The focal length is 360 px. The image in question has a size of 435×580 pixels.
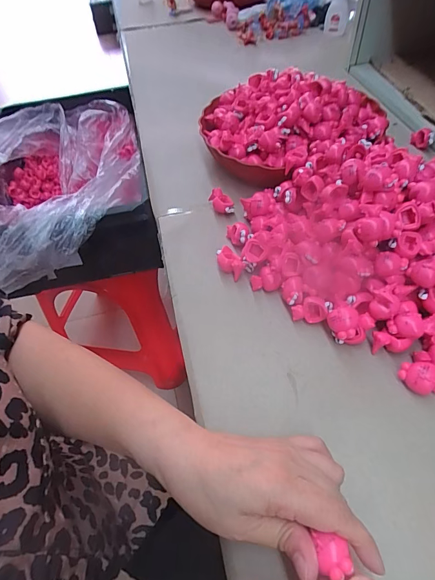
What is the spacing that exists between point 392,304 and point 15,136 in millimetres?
951

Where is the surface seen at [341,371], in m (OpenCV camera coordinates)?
(0.108, 0.072, 0.318)

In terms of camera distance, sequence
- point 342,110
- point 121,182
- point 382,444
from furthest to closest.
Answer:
1. point 121,182
2. point 342,110
3. point 382,444

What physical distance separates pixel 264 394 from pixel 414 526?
0.132 m

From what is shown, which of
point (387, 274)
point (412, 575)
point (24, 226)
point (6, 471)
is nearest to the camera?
point (6, 471)

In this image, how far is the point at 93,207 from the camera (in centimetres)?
62.2

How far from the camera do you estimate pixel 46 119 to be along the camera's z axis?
0.985 m

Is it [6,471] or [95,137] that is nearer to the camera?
[6,471]

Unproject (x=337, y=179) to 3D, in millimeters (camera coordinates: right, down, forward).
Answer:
(122, -112, 376)

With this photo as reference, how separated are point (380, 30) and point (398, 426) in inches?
26.54

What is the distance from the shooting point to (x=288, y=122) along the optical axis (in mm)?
443

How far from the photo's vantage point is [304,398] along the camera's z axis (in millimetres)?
303

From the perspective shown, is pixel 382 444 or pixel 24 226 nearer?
pixel 382 444

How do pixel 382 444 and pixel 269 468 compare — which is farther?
pixel 382 444

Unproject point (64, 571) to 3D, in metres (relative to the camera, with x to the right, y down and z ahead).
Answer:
(-0.086, 0.159, 0.198)

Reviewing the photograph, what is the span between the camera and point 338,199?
37.6cm

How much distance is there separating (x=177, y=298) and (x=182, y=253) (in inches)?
2.59

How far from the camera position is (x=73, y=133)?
3.282ft

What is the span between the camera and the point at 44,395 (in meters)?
0.278

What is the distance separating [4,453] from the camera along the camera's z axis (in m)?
0.204

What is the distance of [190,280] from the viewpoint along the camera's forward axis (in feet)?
1.290

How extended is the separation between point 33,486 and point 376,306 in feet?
0.944

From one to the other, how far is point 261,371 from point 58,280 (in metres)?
0.574
